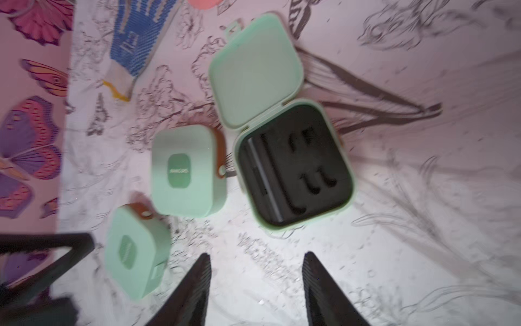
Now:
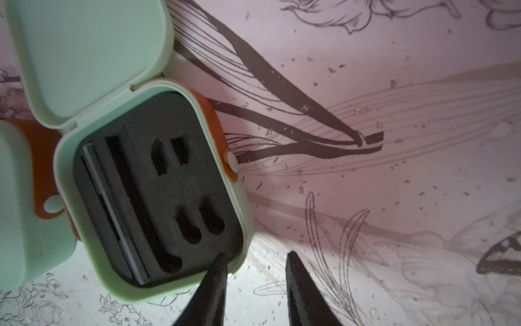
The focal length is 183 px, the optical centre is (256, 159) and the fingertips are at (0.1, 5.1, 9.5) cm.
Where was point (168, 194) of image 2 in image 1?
[297, 164]
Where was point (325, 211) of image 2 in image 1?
[403, 160]
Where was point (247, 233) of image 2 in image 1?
[354, 186]
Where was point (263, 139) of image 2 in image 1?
[353, 119]
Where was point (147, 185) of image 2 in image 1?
[284, 160]
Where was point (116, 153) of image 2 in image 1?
[264, 142]
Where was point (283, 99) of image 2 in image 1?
[365, 93]
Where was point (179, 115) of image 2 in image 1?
[308, 116]
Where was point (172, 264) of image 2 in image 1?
[299, 209]
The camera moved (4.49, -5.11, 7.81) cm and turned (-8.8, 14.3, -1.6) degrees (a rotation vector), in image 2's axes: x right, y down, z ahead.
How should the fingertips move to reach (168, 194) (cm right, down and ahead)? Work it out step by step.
Match in image 1: (297, 164)
Lens distortion: small
Corrected for the turn = (297, 164) rotated by (8.8, -14.3, 1.6) degrees = (251, 136)
Parallax in x = 251 - 168 = 83 px
Pixels from centre = 251 - 256 = -5 px
Depth = (focal length * move right - pixels from centre * move ahead) / parallax = (183 * 4.49 - (-5) * 7.81) / 83 = (821.67 - (-39.05)) / 83 = 860.72 / 83 = 10.4 cm
Right of the camera = (x - centre x) * depth / focal length = (168 - 256) * 10.4 / 183 = -5.0 cm
Down from the camera = (y - centre y) * depth / focal length = (194 - 159) * 10.4 / 183 = 2.0 cm
Offset = (right, down, depth) - fingertips = (-5.0, 2.0, 10.4) - (0.1, 5.1, 9.5) = (-5.1, -3.1, 0.9) cm
Between the fingers? no
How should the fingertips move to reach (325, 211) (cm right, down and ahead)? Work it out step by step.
Match in image 1: (403, 160)
Lens distortion: small
Corrected for the turn = (403, 160) rotated by (8.8, -14.3, 1.6) degrees = (340, 136)
Parallax in y = 136 - 211 = -75 px
Pixels from centre = 136 - 159 = -23 px
Depth = (focal length * move down - pixels from centre * move ahead) / parallax = (183 * (-5.11) - (-23) * 7.81) / (-75) = (-935.13 - (-179.63)) / (-75) = -755.5 / (-75) = 10.1 cm
Right of the camera ~ 3.8 cm
Down from the camera ~ 2.7 cm
Offset = (right, down, depth) - fingertips = (3.8, 2.7, 10.1) - (0.1, 5.1, 9.5) = (3.7, -2.4, 0.6) cm
Between the fingers? no
